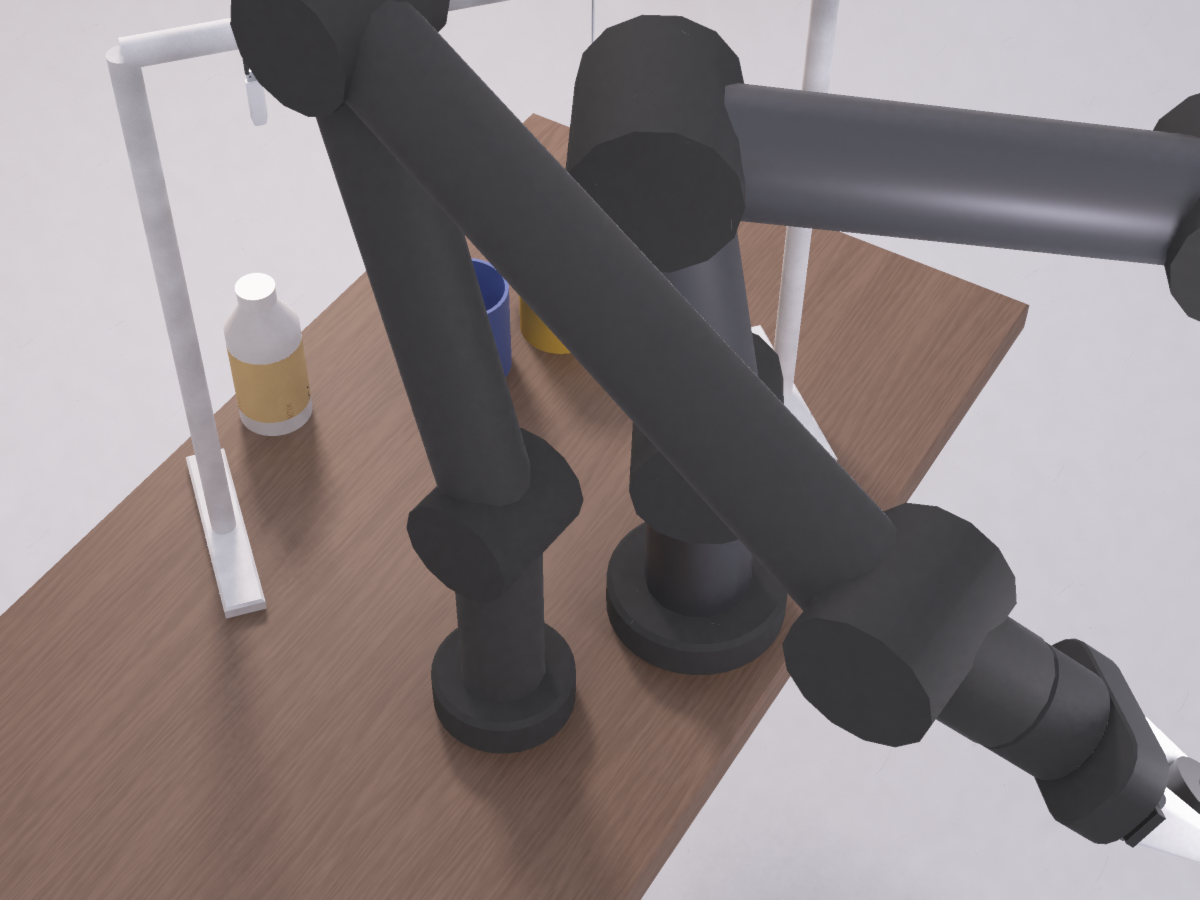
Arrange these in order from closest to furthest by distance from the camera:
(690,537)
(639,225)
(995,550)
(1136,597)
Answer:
(995,550)
(639,225)
(690,537)
(1136,597)

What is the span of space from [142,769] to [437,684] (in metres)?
0.21

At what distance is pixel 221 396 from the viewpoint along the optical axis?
8.135 ft

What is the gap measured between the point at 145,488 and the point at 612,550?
36.6cm

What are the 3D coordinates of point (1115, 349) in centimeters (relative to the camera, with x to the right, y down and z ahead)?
(71.4, -13.9, 255.6)

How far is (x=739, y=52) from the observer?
302.7cm

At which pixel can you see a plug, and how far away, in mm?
(256,100), 1127 mm

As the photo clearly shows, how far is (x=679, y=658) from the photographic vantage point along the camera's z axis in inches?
50.94

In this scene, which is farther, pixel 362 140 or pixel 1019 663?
pixel 362 140

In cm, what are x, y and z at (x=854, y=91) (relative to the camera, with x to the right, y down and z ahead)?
(40.8, -57.4, 295.7)

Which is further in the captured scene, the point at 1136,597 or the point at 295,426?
the point at 1136,597

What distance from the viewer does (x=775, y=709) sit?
2.14 m

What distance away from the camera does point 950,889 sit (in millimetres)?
1984

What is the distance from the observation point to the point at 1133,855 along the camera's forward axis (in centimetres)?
201.4

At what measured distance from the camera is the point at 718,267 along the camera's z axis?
107.7cm

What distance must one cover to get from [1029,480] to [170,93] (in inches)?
58.47

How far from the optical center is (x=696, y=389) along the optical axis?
84.9 cm

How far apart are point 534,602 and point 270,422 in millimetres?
362
